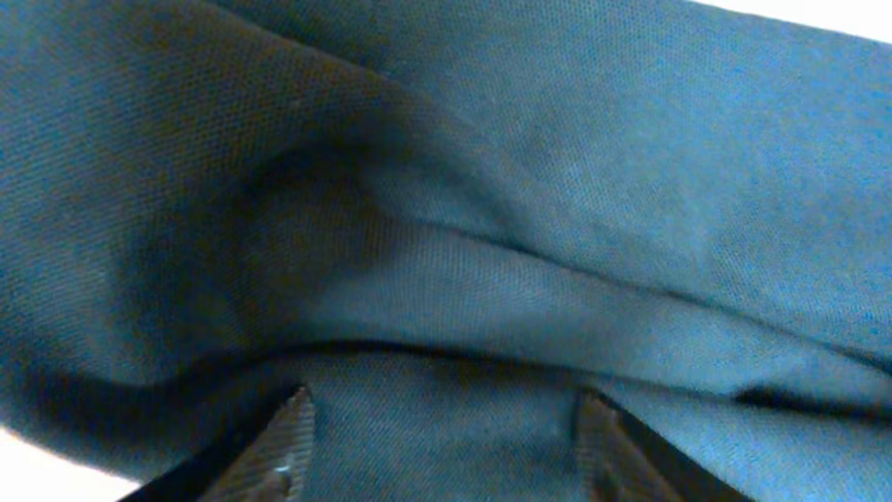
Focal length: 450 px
<question>Tell me the sideways offset of the garment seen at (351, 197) relative to the end effector.
A) right 0.8 inches B) left 0.8 inches</question>
<answer>B</answer>
<question>Tell me whether the jaws would still fall short of the garment once pushed 0.5 inches along their axis.
A) Yes B) No</question>
<answer>A</answer>
<question>What's the vertical misalignment between the gripper heading and the garment, seen in the wrist cam?
A) down 1.5 inches B) up 1.5 inches</question>
<answer>B</answer>
